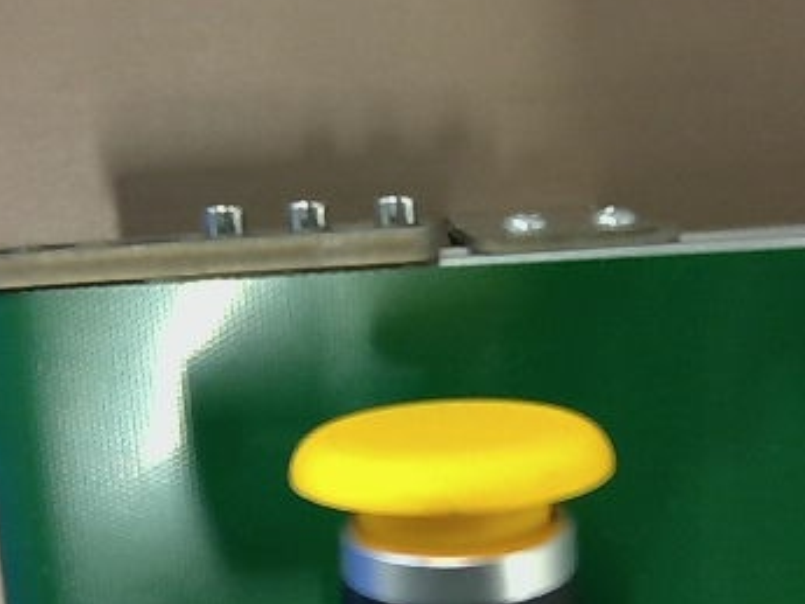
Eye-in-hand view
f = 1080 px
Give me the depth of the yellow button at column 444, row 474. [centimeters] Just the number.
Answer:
13.9
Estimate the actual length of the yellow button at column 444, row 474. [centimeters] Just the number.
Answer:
4.4
